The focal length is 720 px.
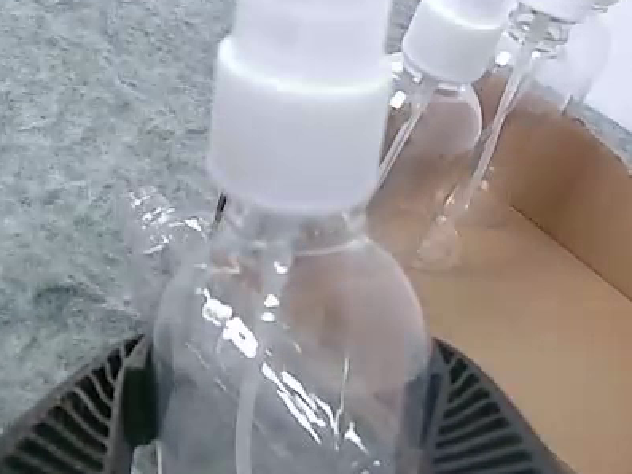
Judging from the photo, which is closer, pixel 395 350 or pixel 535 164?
pixel 395 350

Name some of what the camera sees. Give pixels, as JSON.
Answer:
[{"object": "clear bottle", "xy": [292, 350]}]

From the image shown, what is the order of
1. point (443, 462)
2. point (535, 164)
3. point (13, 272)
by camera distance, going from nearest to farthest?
point (443, 462)
point (13, 272)
point (535, 164)

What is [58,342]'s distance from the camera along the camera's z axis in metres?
0.24

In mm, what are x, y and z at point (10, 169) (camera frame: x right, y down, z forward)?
(-127, -28, 291)

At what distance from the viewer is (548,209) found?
14.72 inches

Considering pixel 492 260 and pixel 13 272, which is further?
pixel 492 260

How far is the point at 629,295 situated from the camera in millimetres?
363

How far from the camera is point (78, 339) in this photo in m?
0.24

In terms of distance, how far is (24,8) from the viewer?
38.1 cm

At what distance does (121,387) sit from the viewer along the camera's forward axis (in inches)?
4.42

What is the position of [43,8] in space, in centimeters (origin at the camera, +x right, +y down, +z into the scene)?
(-15.2, -12.8, 38.8)

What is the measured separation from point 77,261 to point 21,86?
0.11m

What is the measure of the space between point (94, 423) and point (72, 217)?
0.20 m

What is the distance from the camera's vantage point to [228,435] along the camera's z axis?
0.371 ft

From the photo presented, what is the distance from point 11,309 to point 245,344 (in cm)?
16.6

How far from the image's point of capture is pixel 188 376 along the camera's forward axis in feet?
0.37

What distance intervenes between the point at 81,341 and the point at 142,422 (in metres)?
0.14
